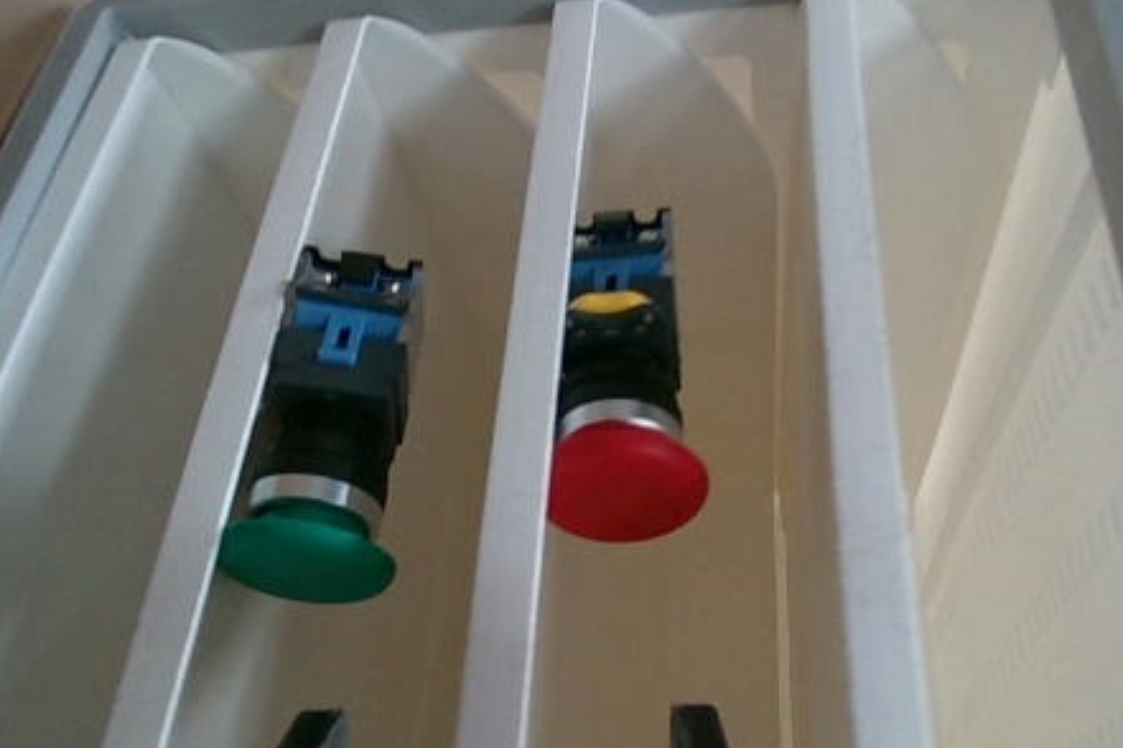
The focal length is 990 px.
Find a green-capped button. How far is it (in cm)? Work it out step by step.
Position in the image: (301, 550)
Endpoints: (221, 538), (393, 562)
Apparent size = √((393 - 221)² + (562 - 538)²) = 174 px
Actual size ≈ 3.5 cm
Depth = focal length × actual size / apparent size = 990 × 3.5 / 174 = 19.9 cm
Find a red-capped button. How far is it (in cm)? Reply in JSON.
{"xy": [625, 487], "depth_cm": 20.5}
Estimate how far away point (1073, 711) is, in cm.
24.3
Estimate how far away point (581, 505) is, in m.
0.21
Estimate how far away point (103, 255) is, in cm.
26.5
